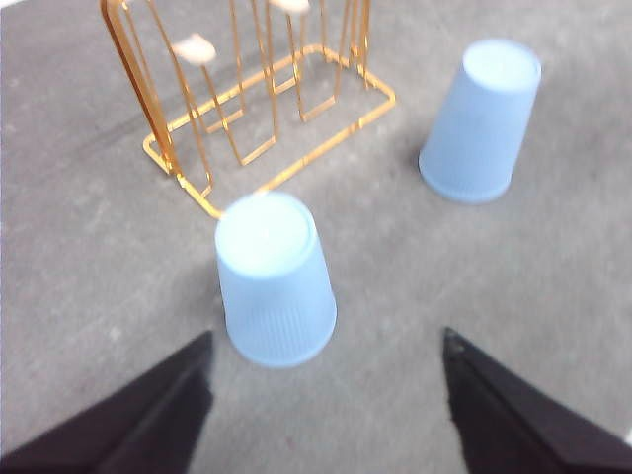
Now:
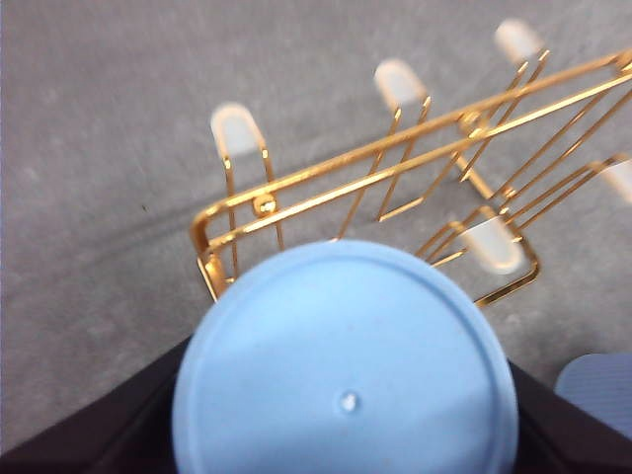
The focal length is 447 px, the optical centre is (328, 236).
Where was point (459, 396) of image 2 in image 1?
moved
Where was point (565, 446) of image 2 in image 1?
on the gripper
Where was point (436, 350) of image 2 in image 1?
moved
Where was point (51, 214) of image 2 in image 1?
[31, 146]
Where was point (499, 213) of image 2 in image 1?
[359, 74]
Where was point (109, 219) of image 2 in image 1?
[74, 140]
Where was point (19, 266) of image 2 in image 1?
[14, 179]
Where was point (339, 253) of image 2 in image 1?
moved
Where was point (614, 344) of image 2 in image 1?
hidden
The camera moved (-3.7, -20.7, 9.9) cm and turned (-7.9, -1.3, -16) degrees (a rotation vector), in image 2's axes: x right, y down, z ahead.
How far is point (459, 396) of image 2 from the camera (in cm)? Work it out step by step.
In image 1: it moved, so can't triangulate
Estimated depth ≈ 8.1 cm
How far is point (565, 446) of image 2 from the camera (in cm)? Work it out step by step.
In image 1: it moves with the camera, so can't triangulate
Estimated depth ≈ 7.1 cm
